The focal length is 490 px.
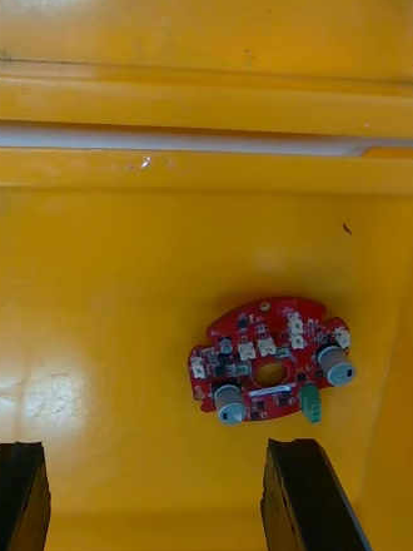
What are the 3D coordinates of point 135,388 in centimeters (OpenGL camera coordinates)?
(-4.1, -6.5, -29.0)

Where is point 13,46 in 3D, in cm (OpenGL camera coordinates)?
(-8.8, 10.3, -20.7)

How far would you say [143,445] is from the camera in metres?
0.308

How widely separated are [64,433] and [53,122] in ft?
0.635

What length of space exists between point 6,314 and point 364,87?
0.216 meters

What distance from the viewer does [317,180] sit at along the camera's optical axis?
18.9 cm

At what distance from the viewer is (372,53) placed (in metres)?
0.236

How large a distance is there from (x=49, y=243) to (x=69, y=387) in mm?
88

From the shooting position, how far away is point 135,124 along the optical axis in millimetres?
172

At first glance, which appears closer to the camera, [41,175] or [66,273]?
[41,175]

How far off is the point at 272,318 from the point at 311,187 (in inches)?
3.88

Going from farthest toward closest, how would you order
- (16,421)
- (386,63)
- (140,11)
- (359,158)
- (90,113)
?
(16,421), (386,63), (140,11), (359,158), (90,113)

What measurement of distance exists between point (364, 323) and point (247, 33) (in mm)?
174

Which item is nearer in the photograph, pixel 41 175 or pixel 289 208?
pixel 41 175

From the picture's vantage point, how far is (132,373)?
28.5 cm

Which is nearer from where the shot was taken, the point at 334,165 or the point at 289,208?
the point at 334,165

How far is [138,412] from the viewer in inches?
11.71

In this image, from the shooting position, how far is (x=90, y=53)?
21.3 cm

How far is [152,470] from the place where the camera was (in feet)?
1.041

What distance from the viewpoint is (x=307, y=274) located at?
27.7cm

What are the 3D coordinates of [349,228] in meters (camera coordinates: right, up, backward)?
(0.076, 0.026, -0.270)

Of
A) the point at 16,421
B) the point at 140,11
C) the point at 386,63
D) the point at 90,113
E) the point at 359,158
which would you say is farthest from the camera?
the point at 16,421

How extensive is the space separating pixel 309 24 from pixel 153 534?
32.2 centimetres
